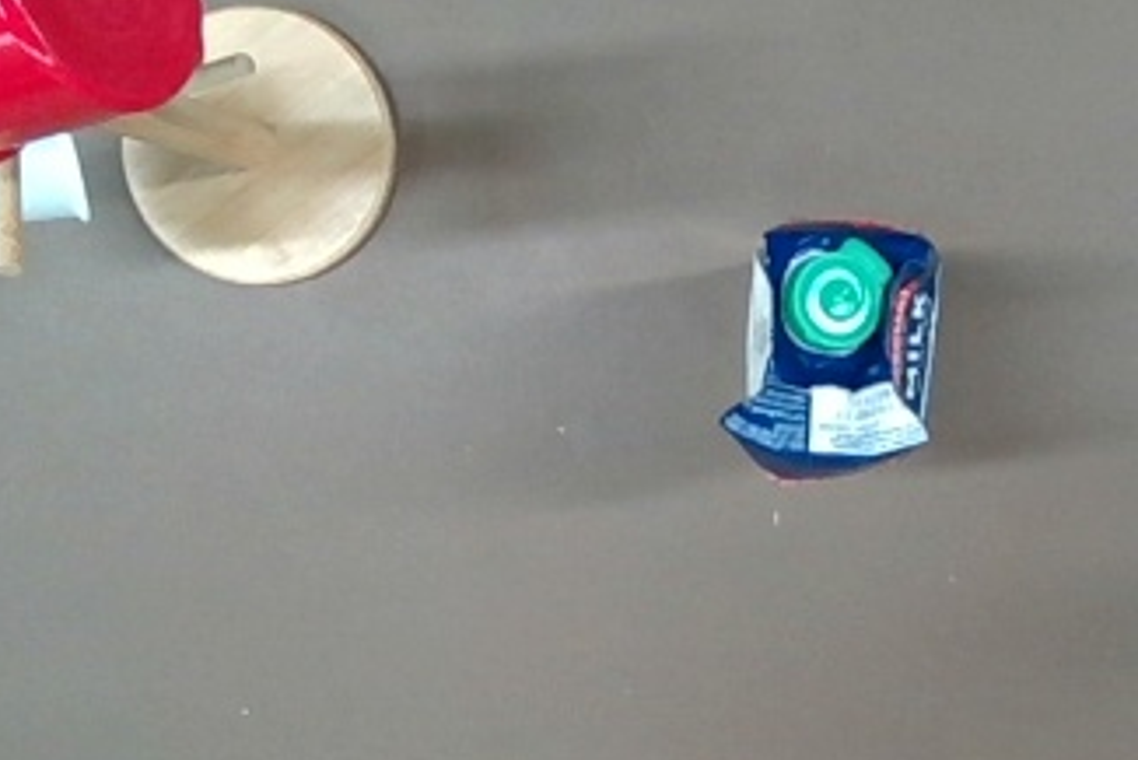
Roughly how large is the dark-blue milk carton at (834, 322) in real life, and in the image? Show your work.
Real size ~ 7.9 cm
Edge pixels: (820, 474), (844, 227)
Apparent size = sqrt((844 - 820)**2 + (474 - 227)**2) = 248 px
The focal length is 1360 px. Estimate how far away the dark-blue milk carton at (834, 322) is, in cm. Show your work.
Distance from the camera = focal length * real size / apparent size = 1360 * 7.9 / 248 = 43.3 cm
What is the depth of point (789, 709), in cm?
64.4
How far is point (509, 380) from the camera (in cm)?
63.2
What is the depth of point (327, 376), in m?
0.635
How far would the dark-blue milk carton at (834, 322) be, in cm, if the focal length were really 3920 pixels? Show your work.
Distance from the camera = focal length * real size / apparent size = 3920 * 7.9 / 248 = 124.9 cm
